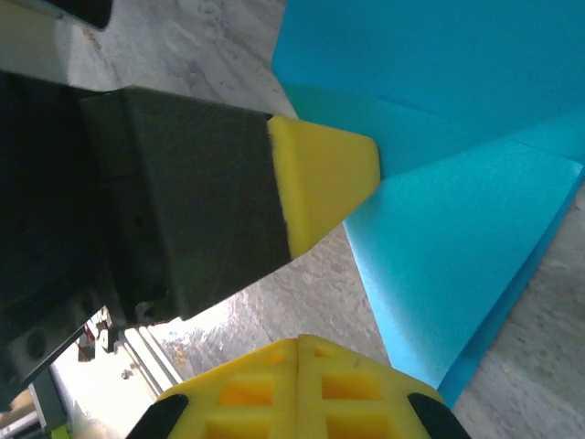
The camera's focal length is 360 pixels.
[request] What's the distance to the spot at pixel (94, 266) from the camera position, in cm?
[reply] 9.3 centimeters or so.
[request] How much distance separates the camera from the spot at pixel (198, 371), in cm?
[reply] Maybe 23.0 centimeters.
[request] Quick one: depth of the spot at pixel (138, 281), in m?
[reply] 0.099 meters, roughly.
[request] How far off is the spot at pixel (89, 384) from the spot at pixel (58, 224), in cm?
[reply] I get 50.1 centimeters.
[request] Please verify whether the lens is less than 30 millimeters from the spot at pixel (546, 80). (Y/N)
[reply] N
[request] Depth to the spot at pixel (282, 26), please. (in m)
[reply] Roughly 0.127 meters from the viewpoint.
